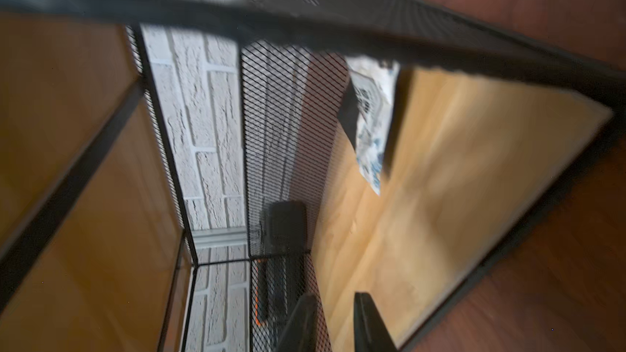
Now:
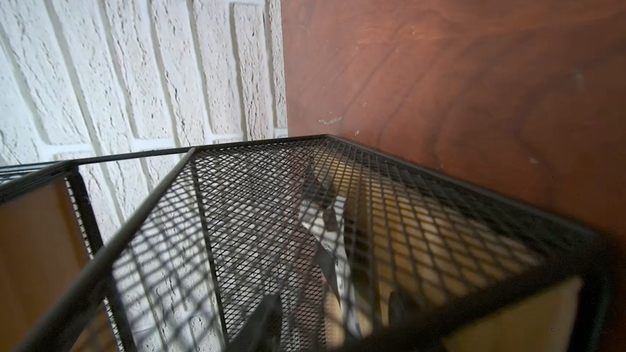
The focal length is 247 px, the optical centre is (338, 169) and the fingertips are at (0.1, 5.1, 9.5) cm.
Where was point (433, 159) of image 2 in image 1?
[506, 18]
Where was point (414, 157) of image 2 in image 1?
[485, 16]
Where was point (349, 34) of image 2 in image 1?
out of view
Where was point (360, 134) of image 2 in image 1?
out of view
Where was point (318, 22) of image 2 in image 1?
out of view
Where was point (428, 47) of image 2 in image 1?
out of view
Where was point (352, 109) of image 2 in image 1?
out of view
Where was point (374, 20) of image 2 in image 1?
out of view
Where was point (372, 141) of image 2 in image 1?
out of view
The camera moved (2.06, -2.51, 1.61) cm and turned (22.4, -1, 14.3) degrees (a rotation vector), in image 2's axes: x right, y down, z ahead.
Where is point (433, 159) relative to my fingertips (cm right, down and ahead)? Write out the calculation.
Match in image 1: (506, 18)
Lens distortion: small, but non-square pixels can throw off triangulation
Depth by eye ≈ 9.5 cm
Right of the camera = (x − centre x) × depth ÷ focal length = (433 − 338) × 9.5 ÷ 247 = 3.7 cm
Down from the camera = (y − centre y) × depth ÷ focal length = (159 − 169) × 9.5 ÷ 247 = -0.4 cm
Offset = (right, down, depth) − fingertips = (3.7, -0.4, 9.5) − (0.1, 5.1, 9.5) = (3.6, -5.5, 0.0) cm
Between the fingers? no
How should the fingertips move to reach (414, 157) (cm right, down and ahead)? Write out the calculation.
Match in image 1: (485, 16)
Lens distortion: small, but non-square pixels can throw off triangulation
Depth by eye ≈ 10.4 cm
Right of the camera = (x − centre x) × depth ÷ focal length = (414 − 338) × 10.4 ÷ 247 = 3.2 cm
Down from the camera = (y − centre y) × depth ÷ focal length = (157 − 169) × 10.4 ÷ 247 = -0.5 cm
Offset = (right, down, depth) − fingertips = (3.2, -0.5, 10.4) − (0.1, 5.1, 9.5) = (3.1, -5.6, 0.9) cm
Between the fingers? no
